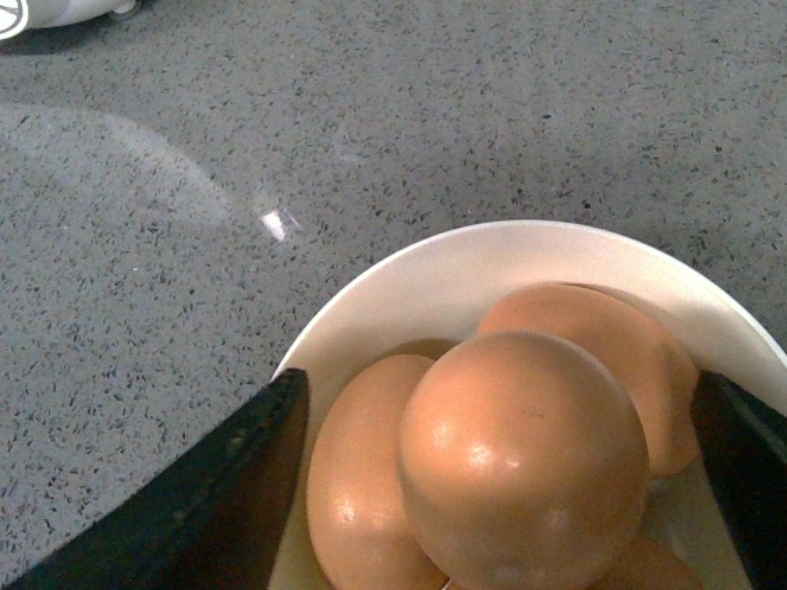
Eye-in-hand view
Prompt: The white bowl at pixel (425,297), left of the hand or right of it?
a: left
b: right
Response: a

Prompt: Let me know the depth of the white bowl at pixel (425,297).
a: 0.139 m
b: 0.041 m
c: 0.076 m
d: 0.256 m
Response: a

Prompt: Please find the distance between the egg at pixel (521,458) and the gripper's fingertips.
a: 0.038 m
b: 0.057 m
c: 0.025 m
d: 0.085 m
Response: c

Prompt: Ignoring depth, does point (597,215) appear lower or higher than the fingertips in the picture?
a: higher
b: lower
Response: a

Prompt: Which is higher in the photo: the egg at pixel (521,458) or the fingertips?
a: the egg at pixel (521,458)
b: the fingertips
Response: b

